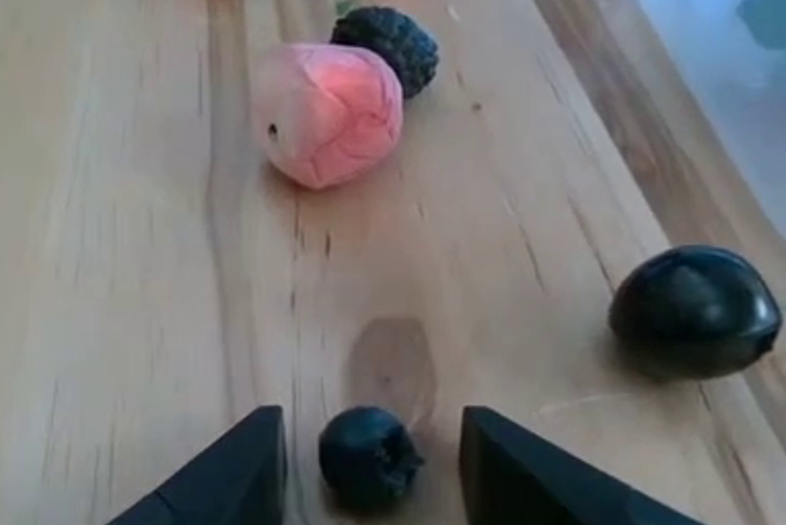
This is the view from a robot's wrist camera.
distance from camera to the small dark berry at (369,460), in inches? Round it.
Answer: Somewhere near 4in.
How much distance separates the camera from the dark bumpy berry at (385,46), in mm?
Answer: Somewhere near 151mm.
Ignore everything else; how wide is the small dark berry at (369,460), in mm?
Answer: That'd be about 15mm.
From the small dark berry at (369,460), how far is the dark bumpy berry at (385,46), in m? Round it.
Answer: That's roughly 0.10m.
